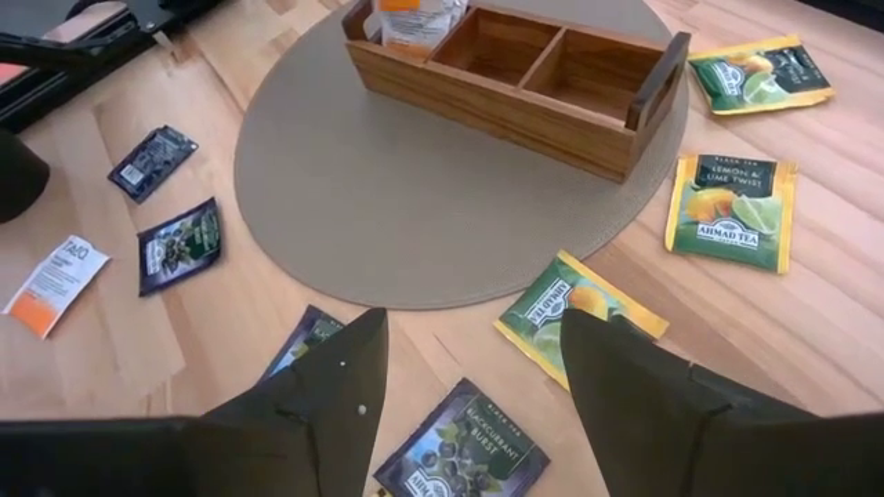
To reach the green-yellow packet at (732,206), the wooden tray at (562,87) would have to move horizontally in the image, toward the right.
the on-screen vertical direction for getting the wooden tray at (562,87) to the green-yellow packet at (732,206) is down
